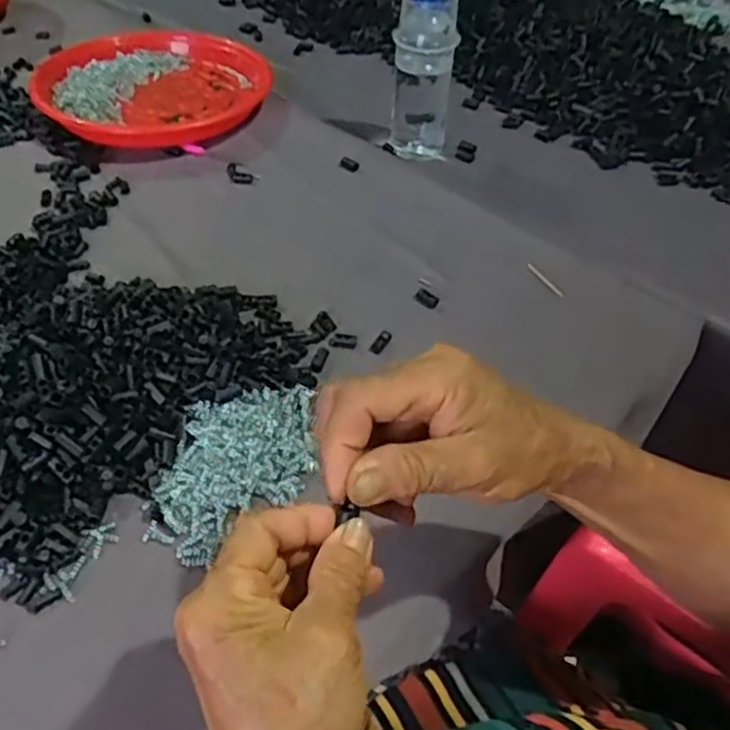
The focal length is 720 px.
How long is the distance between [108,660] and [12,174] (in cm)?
50.7

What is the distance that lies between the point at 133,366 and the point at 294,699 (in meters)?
0.300

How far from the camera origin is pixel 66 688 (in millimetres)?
376

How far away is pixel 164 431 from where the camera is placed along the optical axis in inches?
18.58

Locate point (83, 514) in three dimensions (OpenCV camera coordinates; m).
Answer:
(-0.173, 0.092, 0.435)

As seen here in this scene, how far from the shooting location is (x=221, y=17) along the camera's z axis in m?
1.037

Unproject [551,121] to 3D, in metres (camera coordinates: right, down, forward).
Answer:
(0.212, -0.279, 0.833)

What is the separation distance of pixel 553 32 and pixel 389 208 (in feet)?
1.262

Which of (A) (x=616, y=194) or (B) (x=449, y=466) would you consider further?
(A) (x=616, y=194)

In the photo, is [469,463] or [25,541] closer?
[469,463]

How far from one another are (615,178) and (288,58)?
0.459 meters

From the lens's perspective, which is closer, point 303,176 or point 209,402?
point 209,402

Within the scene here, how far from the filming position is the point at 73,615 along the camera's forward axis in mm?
397

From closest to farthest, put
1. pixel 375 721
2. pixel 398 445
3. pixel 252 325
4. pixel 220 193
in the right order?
pixel 398 445 → pixel 375 721 → pixel 252 325 → pixel 220 193

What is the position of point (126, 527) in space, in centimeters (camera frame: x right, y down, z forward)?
(-14.7, 10.0, 43.8)

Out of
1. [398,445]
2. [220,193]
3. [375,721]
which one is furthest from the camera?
[220,193]

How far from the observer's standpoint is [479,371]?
0.304 metres

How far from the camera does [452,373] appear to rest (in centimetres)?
29.7

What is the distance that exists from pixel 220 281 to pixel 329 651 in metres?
0.414

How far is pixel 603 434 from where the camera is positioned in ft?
1.099

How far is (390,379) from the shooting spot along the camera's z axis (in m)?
0.292

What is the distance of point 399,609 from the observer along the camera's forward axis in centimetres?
42.0

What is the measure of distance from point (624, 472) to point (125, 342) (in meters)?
0.325
